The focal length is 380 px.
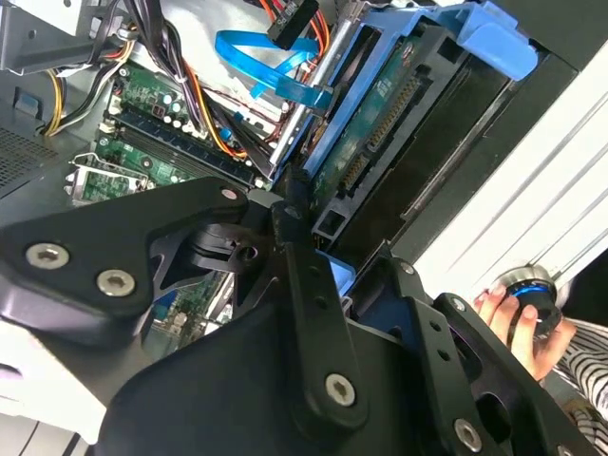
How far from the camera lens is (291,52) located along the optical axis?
1.006 feet

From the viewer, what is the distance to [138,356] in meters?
0.068

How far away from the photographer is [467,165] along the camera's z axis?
0.645ft

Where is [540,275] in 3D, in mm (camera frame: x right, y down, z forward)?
(275, 58, 432)

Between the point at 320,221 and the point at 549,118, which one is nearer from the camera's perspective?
the point at 320,221

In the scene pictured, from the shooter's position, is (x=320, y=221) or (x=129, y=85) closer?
(x=320, y=221)

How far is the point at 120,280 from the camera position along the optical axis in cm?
6.7

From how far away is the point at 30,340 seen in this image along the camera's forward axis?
0.061 m

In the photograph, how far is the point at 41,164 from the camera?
313 mm

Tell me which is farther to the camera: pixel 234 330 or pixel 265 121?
pixel 265 121

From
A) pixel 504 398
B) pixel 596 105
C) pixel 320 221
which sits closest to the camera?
pixel 504 398

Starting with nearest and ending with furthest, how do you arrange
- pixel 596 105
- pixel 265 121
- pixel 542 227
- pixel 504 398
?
pixel 504 398
pixel 265 121
pixel 596 105
pixel 542 227

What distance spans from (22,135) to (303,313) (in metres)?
0.371

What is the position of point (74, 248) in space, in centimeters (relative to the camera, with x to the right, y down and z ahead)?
(-4.2, 0.4, 6.8)

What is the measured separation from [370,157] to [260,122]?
219 mm

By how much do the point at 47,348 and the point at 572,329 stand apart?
52.2 centimetres

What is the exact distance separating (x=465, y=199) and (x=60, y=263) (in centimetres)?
19.5

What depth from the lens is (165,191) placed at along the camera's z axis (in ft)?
0.317

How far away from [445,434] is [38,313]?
7.1 cm

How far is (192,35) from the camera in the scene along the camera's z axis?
12.88 inches

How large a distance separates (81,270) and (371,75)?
10.6 centimetres

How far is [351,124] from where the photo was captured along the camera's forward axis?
0.134 m

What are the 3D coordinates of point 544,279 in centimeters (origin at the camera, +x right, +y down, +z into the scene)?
(28.0, 6.2, 43.1)
